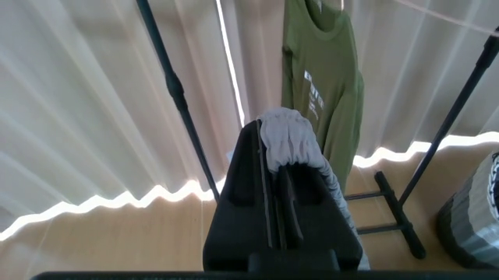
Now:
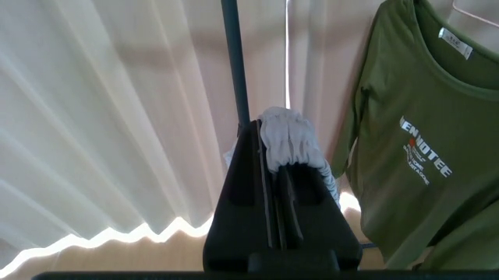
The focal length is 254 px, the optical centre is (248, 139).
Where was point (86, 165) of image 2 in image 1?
[64, 130]
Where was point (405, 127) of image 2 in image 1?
[306, 76]
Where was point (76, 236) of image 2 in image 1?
[67, 203]
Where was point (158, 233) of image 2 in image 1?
[139, 199]
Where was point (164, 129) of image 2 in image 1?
[126, 94]
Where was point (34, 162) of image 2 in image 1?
[19, 127]
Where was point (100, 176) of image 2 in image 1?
[78, 141]
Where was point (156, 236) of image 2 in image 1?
[137, 201]
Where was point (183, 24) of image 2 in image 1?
out of view
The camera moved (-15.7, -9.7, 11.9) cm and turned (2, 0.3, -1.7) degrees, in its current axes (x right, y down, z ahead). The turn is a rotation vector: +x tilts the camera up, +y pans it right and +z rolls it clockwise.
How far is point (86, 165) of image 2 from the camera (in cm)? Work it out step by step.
Same point in image 1: (64, 130)
Lens distortion: small
Corrected for the turn = (64, 130) rotated by (-2, -0.3, 1.7) degrees = (62, 133)
Disparity in y = 133 - 165 = -32 px
Pixels from centre = 133 - 139 = -6 px
Depth = (focal length * move down - pixels from centre * move ahead) / disparity = (254 * (-9.7) - (-6) * 11.9) / (-32) = (-2463.8 - (-71.4)) / (-32) = -2392.4 / (-32) = 74.8 cm
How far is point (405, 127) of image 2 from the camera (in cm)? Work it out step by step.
Same point in image 1: (306, 76)
Lens distortion: small
Corrected for the turn = (306, 76) rotated by (-2, -0.3, 1.7) degrees = (306, 87)
Disparity in x = 306 - 405 = -99 px
Pixels from centre = 306 - 248 = 58 px
Depth = (focal length * move right - pixels from centre * move ahead) / disparity = (254 * (-15.7) - 58 * 11.9) / (-99) = (-3987.8 - 690.2) / (-99) = -4678 / (-99) = 47.3 cm
